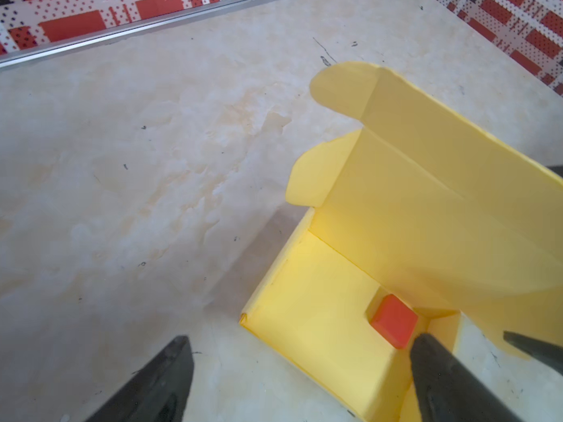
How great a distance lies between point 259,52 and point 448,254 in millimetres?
343

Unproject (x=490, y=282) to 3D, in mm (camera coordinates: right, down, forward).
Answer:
(133, 43, 164)

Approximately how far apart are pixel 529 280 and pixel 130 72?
0.41m

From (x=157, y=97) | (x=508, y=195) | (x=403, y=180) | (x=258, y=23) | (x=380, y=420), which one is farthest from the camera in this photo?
(x=258, y=23)

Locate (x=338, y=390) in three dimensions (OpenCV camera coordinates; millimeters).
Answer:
(46, 133, 221)

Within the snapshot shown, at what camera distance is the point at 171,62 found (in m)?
0.34

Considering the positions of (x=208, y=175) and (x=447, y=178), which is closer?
(x=447, y=178)

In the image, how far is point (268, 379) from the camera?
218 mm

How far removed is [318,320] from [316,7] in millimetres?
470

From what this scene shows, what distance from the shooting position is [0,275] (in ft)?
0.74

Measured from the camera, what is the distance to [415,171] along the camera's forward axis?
0.14 m

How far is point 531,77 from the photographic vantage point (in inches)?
18.48

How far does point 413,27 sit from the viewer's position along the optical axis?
475 millimetres

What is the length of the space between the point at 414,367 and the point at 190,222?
0.22 metres

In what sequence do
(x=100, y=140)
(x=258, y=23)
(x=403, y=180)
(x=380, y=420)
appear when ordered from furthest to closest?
1. (x=258, y=23)
2. (x=100, y=140)
3. (x=380, y=420)
4. (x=403, y=180)

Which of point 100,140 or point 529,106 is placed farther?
point 529,106

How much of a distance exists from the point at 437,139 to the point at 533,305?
0.371ft

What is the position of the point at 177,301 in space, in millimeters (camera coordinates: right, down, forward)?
(-83, 68, 234)

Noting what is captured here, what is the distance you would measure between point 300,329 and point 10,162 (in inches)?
11.55

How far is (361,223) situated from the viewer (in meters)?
0.20

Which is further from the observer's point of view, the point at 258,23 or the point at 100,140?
the point at 258,23

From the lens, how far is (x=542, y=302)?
14.3cm

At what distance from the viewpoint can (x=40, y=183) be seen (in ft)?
0.85
